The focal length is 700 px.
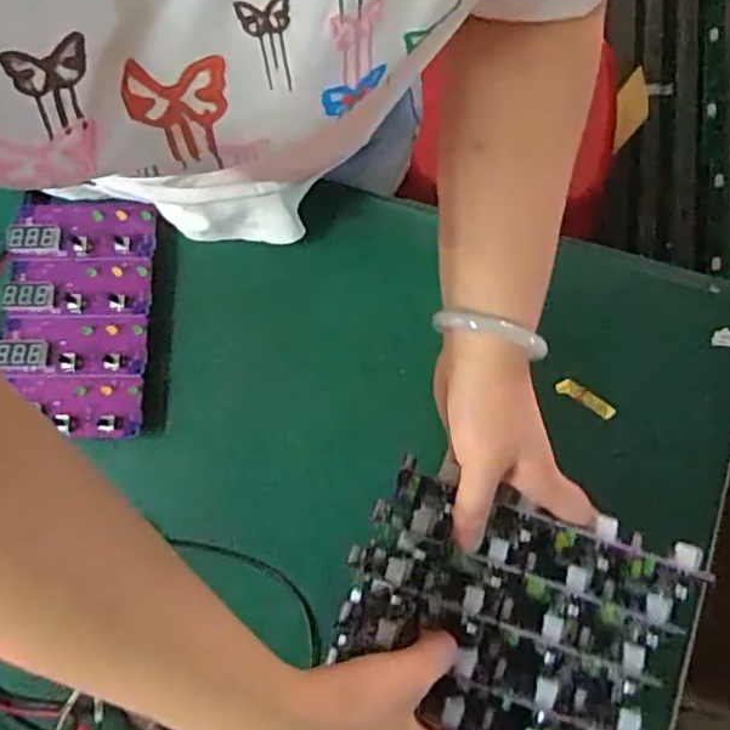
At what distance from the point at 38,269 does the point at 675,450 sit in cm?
51.5

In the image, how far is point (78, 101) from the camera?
10.26 inches

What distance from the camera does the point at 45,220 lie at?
56.6cm

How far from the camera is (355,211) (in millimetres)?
601

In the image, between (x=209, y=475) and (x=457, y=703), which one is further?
(x=209, y=475)

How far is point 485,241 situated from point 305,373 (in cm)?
25.4

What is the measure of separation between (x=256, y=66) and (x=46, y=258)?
0.37 metres

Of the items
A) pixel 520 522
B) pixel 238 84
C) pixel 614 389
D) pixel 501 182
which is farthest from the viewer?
pixel 614 389

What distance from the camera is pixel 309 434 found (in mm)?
584

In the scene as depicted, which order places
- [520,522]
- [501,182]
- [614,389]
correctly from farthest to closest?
[614,389] > [520,522] > [501,182]

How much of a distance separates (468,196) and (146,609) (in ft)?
0.85

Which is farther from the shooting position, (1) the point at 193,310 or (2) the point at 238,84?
(1) the point at 193,310

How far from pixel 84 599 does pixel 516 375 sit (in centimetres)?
23.4

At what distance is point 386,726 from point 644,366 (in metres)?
0.34

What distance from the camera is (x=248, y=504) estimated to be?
557 millimetres

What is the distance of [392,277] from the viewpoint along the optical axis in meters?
0.60

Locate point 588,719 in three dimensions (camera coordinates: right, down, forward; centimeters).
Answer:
(12.6, 20.0, 40.2)

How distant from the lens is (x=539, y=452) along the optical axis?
0.39m

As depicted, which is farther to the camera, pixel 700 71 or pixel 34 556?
pixel 700 71

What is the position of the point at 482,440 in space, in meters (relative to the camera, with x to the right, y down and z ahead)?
(0.064, 0.041, 0.380)

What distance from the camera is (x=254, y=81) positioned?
0.862ft

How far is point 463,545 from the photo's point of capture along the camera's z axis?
0.40m

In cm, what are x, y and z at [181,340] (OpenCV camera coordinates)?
(-14.8, -2.0, 57.0)
